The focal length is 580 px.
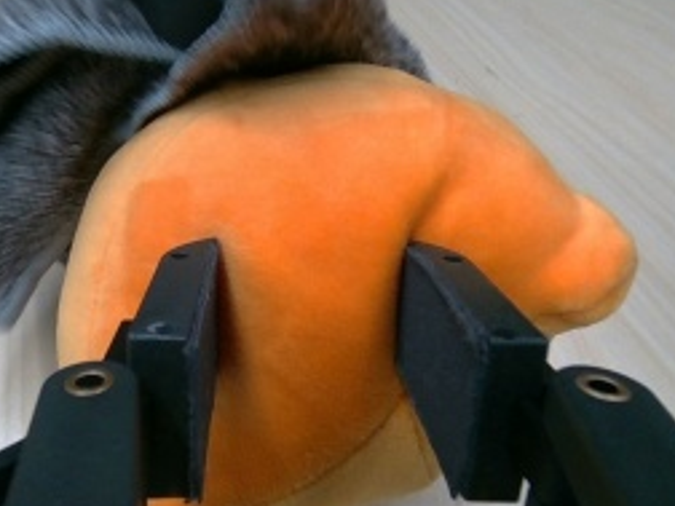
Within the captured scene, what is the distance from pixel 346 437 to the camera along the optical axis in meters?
0.11

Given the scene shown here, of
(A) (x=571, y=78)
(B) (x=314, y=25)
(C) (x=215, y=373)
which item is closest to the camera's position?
(C) (x=215, y=373)

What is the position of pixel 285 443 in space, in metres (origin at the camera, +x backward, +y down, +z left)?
(-0.100, 0.033, 0.009)

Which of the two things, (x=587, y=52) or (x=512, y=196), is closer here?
(x=512, y=196)

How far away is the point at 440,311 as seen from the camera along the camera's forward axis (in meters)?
0.09

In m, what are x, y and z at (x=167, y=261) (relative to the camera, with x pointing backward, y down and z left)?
(-0.088, 0.001, 0.026)

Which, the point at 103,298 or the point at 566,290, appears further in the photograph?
the point at 566,290

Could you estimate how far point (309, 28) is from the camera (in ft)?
0.38

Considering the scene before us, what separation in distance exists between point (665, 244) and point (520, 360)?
249 millimetres

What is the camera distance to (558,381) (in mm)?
72

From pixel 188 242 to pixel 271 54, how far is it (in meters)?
0.05

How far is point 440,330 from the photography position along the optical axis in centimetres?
8.5

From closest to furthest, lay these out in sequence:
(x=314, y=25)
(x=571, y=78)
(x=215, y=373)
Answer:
1. (x=215, y=373)
2. (x=314, y=25)
3. (x=571, y=78)

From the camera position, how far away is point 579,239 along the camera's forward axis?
12.1cm

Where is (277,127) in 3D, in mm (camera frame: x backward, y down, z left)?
(-101, -22, 11)

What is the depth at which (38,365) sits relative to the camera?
0.20 meters

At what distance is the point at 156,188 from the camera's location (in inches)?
3.75

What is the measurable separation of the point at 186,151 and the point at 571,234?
0.08m

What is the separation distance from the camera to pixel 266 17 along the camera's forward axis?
10.9cm

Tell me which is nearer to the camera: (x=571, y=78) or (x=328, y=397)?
(x=328, y=397)

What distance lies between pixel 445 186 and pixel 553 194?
0.084 ft

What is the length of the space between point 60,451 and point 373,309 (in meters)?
0.06

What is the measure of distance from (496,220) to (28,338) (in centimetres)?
17.9
